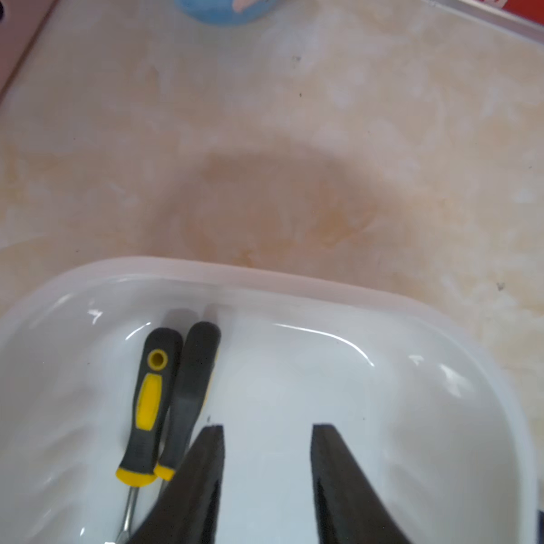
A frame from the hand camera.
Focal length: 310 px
Q1. What distance lies between the handle @ <159, 361> and the tips of the gripper (cm)?
A1. 6.2 cm

